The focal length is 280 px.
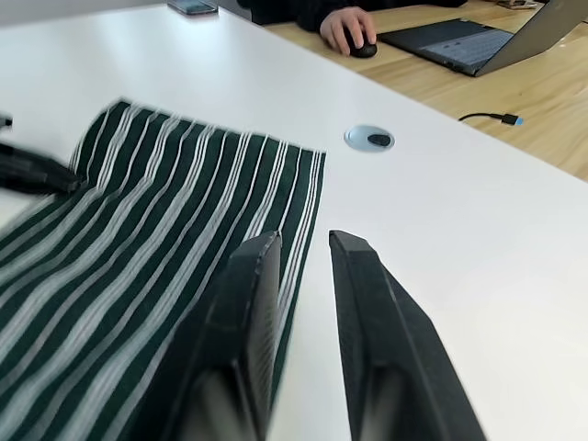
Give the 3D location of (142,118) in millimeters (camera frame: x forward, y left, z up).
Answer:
(273, 151, 111)

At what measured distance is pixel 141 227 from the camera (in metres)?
0.217

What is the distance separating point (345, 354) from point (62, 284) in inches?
7.92

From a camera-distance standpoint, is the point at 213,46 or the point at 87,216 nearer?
the point at 87,216

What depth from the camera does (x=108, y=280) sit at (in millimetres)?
187

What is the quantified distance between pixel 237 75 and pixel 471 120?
0.336 metres

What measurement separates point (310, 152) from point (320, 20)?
0.465 m

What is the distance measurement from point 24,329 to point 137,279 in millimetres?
65

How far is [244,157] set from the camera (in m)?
0.271

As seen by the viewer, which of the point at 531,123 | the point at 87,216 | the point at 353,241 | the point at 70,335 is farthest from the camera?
the point at 531,123

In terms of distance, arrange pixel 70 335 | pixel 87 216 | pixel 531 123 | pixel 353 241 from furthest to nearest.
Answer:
pixel 531 123
pixel 87 216
pixel 70 335
pixel 353 241

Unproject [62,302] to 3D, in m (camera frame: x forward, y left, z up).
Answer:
(0.175, 0.147, -0.044)

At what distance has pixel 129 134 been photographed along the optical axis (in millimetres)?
261

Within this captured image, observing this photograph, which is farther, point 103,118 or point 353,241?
point 103,118

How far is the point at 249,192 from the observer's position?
24.7 centimetres

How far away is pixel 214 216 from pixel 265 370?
17.4 cm

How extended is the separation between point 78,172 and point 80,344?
0.542 feet

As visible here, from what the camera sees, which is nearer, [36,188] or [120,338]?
[120,338]

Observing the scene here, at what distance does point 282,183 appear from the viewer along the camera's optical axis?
256 mm

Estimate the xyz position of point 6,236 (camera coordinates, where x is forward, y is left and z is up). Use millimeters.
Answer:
(208, 220, -3)

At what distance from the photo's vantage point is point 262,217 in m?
0.229

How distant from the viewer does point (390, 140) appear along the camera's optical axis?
318 mm

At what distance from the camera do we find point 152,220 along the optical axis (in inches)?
8.73
